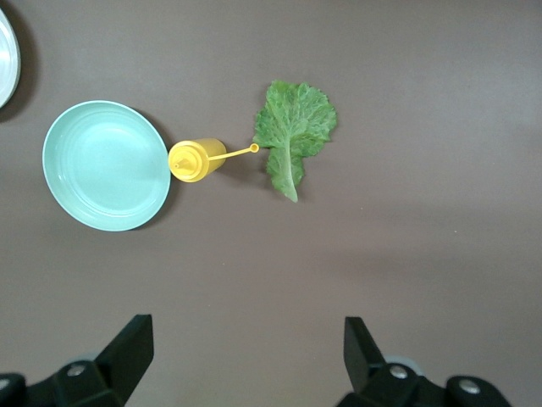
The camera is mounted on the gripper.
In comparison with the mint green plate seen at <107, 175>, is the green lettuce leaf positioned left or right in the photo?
Right

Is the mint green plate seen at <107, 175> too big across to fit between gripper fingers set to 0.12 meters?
Yes

